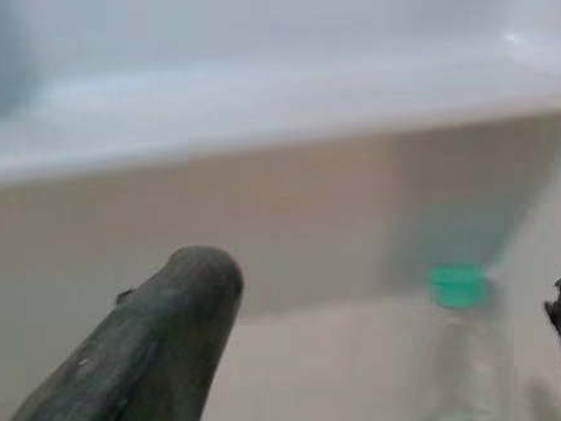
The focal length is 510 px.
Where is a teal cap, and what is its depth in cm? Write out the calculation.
Location: (457, 284)
Opposite edges: (433, 286), (485, 286)
Size in the image = 485 - 433 = 52 px
True size: about 2.7 cm
Depth = focal length * true size / size in the image = 510 * 2.7 / 52 = 26.5 cm
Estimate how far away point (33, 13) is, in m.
0.189
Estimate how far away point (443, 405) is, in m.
0.304
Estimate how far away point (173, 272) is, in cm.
8.5
